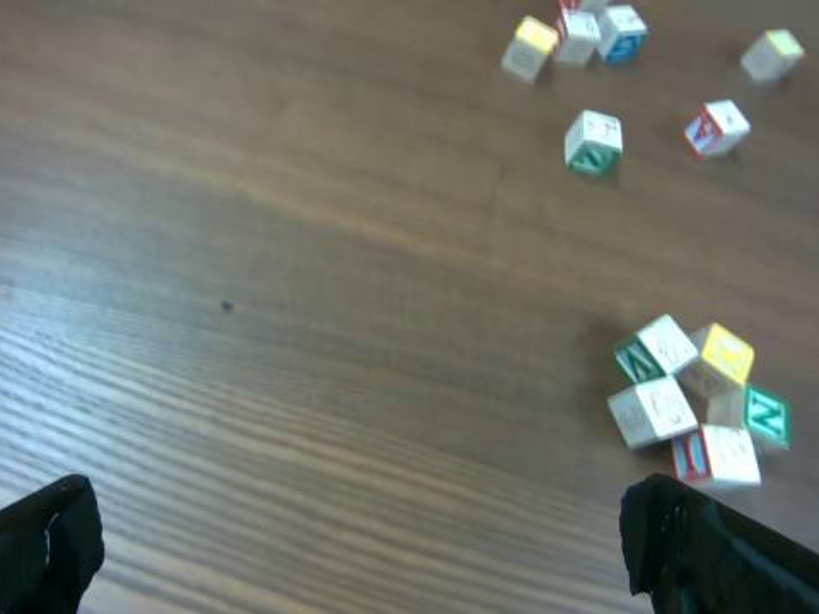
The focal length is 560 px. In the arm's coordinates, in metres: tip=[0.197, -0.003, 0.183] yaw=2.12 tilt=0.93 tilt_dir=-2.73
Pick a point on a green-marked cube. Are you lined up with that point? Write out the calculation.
Green-marked cube: at (652, 355)
Spot straight below the gripper: (292, 555)
Error right in the picture ≈ 0.201 m
Error up in the picture ≈ 0.110 m
Picture right, in the arm's axes = (cos(yaw), sin(yaw)) = (cos(2.12), sin(2.12)) = (-0.522, 0.853)
Picture up, in the arm's axes = (-sin(yaw), cos(yaw)) = (-0.853, -0.522)
Move = error right × picture right + error up × picture up = 0.201 × (-0.522, 0.853) + 0.110 × (-0.853, -0.522) = (-0.199, 0.114) m
New position = tip + move = (0.197, -0.003) + (-0.199, 0.114) = (-0.002, 0.111) m
Length of the move = √((-0.199)² + 0.114²) = 0.229 m
Lined up (within 0.02 m)? 0.229 ≥ 0.02, so no
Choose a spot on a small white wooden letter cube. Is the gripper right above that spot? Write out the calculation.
Small white wooden letter cube: at (652, 411)
Spot straight below the gripper: (292, 555)
Error right in the picture ≈ 0.193 m
Error up in the picture ≈ 0.075 m
Picture right, in the arm's axes = (cos(yaw), sin(yaw)) = (cos(2.12), sin(2.12)) = (-0.522, 0.853)
Picture up, in the arm's axes = (-sin(yaw), cos(yaw)) = (-0.853, -0.522)
Move = error right × picture right + error up × picture up = 0.193 × (-0.522, 0.853) + 0.075 × (-0.853, -0.522) = (-0.165, 0.125) m
New position = tip + move = (0.197, -0.003) + (-0.165, 0.125) = (0.032, 0.122) m
Length of the move = √((-0.165)² + 0.125²) = 0.207 m
Lined up (within 0.02 m)? 0.207 ≥ 0.02, so no
